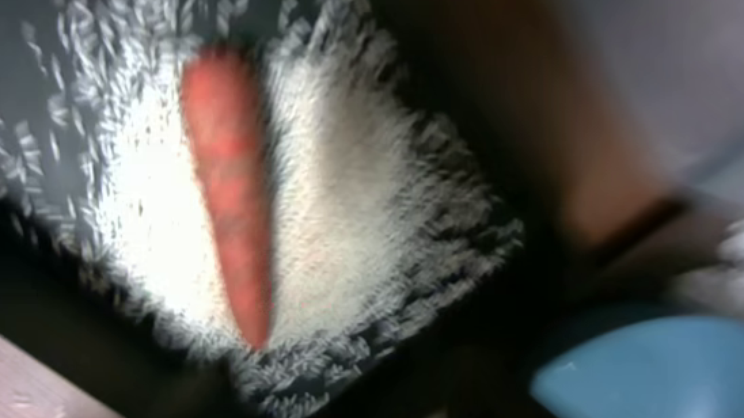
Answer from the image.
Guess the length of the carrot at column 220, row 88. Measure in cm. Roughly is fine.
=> 12 centimeters
